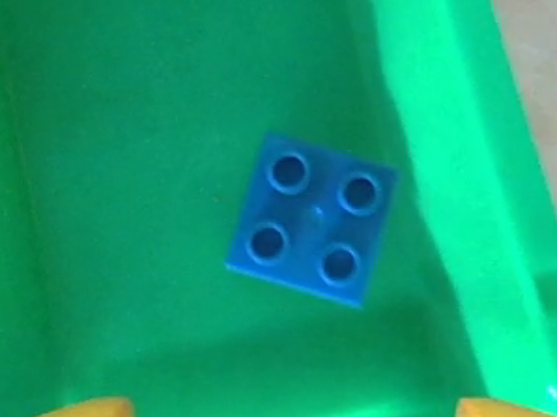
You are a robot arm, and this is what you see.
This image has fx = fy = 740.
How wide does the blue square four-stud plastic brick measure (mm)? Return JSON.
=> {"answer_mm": 30}
